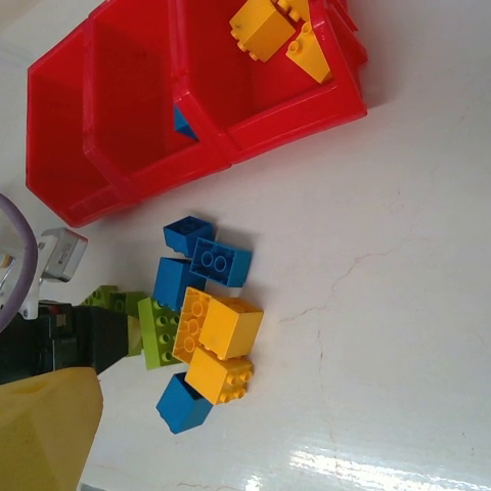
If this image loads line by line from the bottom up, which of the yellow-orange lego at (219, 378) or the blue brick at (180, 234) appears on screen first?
The yellow-orange lego

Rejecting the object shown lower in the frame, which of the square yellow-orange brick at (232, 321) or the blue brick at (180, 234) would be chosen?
The blue brick

